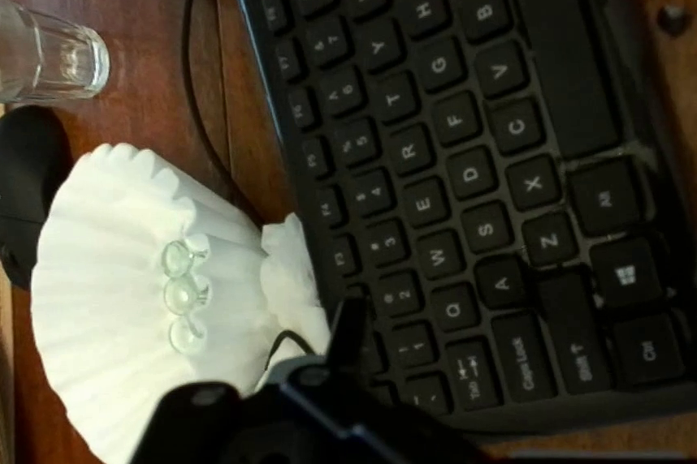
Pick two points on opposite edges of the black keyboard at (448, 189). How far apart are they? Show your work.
Real span: about 13.0 cm
Edges: (306, 229), (671, 128)
Span in the image = sqrt((671 - 306)^2 + (229 - 128)^2) = 379 px
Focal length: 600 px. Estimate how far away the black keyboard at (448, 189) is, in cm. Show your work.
Distance from the camera = focal length * real span / span in the image = 600 * 13.0 / 379 = 20.6 cm
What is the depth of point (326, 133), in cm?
22.0
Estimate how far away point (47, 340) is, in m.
0.27
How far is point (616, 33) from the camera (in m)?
0.17
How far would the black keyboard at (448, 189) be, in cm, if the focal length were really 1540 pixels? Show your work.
Distance from the camera = focal length * real span / span in the image = 1540 * 13.0 / 379 = 52.8 cm
